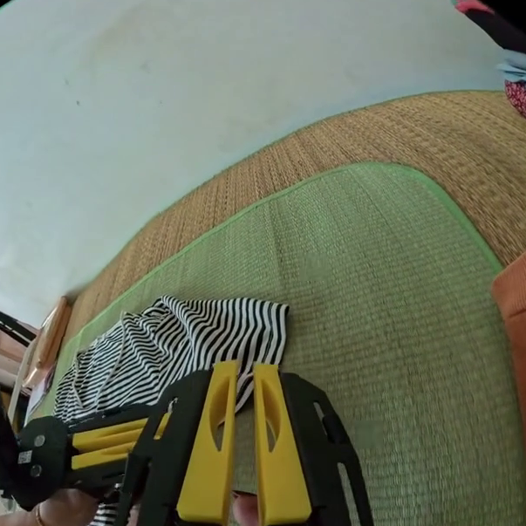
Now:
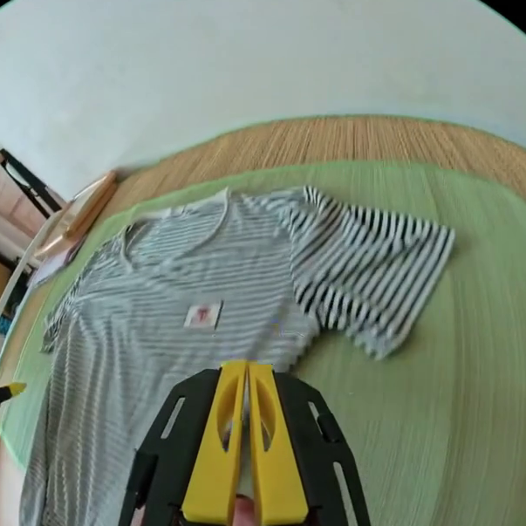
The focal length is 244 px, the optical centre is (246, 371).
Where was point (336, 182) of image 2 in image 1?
[198, 262]
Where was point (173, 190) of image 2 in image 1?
[102, 309]
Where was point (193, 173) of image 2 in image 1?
[113, 288]
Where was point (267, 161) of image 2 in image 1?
[156, 260]
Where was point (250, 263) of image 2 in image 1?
[142, 373]
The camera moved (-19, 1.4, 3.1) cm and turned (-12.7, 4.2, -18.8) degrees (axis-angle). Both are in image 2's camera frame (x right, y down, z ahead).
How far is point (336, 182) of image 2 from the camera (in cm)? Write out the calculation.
Match in image 1: (198, 262)
Lens distortion: too large to triangulate
Depth ≈ 33.5 cm
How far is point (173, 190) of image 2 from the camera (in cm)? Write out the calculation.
Match in image 1: (102, 309)
Lens distortion: too large to triangulate
Depth ≈ 54.1 cm
